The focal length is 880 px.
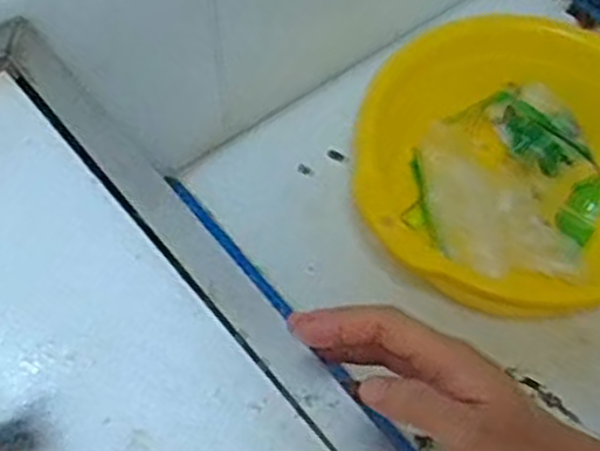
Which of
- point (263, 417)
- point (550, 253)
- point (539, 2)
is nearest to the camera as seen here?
point (263, 417)

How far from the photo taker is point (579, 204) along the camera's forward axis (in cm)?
73.0

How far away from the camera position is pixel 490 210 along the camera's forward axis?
0.750m

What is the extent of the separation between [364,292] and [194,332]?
0.291 metres

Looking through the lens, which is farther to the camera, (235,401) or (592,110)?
(592,110)

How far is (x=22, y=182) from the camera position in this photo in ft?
1.817

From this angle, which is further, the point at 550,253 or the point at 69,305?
the point at 550,253

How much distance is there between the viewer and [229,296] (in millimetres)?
503

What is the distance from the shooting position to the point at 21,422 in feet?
1.543

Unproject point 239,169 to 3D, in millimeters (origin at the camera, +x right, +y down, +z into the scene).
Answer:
(-55, -52, 826)

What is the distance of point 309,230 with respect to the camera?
795 millimetres

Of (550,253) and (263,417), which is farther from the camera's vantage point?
(550,253)

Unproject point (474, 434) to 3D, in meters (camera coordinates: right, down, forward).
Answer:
(0.084, 0.100, 0.414)

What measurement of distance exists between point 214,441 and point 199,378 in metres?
0.036

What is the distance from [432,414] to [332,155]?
450 millimetres

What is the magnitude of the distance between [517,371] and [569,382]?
4.5 centimetres

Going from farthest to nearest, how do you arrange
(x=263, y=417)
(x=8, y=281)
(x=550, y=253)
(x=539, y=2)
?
(x=539, y=2), (x=550, y=253), (x=8, y=281), (x=263, y=417)

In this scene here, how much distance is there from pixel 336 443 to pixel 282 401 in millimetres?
37

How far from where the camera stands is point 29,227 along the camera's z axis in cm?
54.0

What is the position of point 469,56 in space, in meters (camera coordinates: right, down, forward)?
(0.159, -0.157, 0.812)

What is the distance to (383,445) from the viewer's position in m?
0.464

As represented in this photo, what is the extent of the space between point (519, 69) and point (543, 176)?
102 mm

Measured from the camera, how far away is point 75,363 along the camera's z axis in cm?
49.2
